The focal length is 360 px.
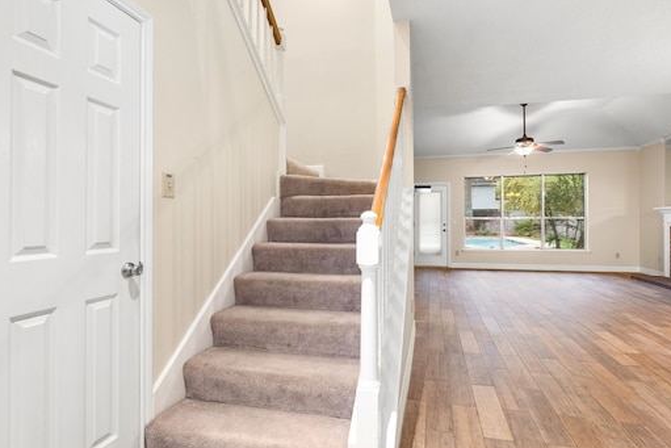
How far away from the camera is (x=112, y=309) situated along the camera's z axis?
1.55 metres

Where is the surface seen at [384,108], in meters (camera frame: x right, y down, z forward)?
(0.58, -1.37, 4.22)

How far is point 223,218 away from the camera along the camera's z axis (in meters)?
2.30

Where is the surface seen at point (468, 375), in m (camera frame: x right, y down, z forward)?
(1.00, 1.13, 2.70)

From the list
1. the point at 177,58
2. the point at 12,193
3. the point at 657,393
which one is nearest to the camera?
the point at 12,193

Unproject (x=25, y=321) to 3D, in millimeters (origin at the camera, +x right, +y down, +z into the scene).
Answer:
(-1003, 313, 1229)

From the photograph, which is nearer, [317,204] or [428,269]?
[317,204]

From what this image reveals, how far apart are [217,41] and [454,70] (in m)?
2.70

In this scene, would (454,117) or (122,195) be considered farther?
(454,117)

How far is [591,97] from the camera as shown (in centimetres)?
463

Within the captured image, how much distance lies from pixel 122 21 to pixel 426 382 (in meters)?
2.72

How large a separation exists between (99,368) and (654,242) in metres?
8.89

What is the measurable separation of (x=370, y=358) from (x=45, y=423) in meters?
1.13

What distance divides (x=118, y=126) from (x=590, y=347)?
3924 millimetres

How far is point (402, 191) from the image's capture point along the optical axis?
2.70m

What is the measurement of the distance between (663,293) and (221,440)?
22.2ft

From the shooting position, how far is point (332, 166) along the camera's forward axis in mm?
4386

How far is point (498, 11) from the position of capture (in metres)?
2.82

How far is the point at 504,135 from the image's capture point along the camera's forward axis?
7248 millimetres

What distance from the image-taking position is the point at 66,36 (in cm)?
133

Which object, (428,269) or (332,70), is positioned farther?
(428,269)

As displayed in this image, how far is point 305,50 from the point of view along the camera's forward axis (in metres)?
4.47

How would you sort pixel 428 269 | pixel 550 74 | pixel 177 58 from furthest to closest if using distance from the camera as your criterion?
1. pixel 428 269
2. pixel 550 74
3. pixel 177 58
